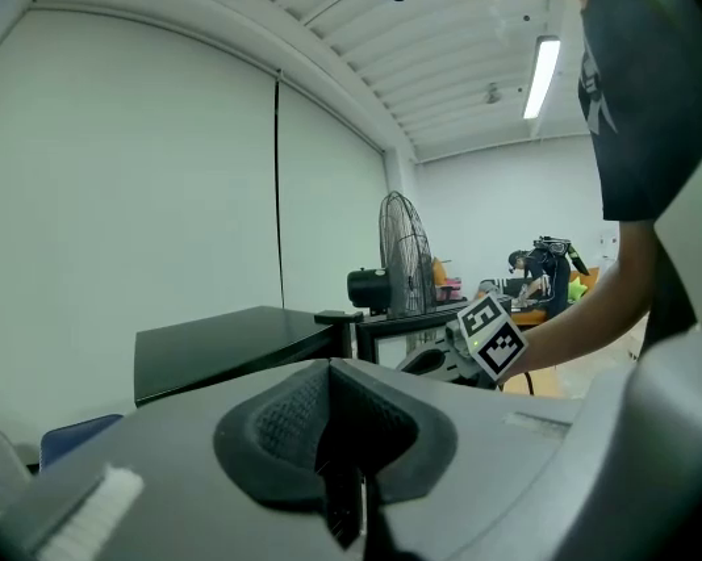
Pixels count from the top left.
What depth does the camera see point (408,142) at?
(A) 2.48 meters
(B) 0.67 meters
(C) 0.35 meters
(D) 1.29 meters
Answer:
A
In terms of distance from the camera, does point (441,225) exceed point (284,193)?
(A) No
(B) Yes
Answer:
B
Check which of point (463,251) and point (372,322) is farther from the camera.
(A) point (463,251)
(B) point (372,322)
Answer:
A
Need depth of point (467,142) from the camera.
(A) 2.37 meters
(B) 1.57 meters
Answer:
A
